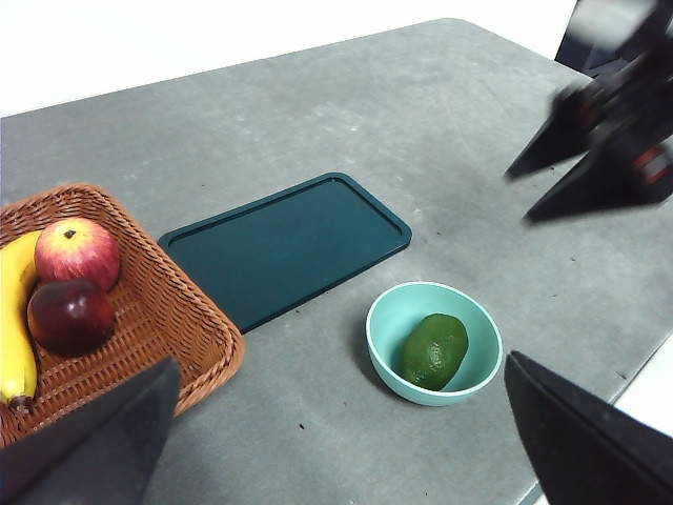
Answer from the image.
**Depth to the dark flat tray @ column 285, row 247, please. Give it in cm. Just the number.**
54.4

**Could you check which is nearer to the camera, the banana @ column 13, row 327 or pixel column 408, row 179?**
banana @ column 13, row 327

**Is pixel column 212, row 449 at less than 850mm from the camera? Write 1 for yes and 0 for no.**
1

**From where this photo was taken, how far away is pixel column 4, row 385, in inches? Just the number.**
14.1

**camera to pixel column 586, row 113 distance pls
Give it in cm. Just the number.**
34.9

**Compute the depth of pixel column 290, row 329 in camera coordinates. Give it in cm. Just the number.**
47.2

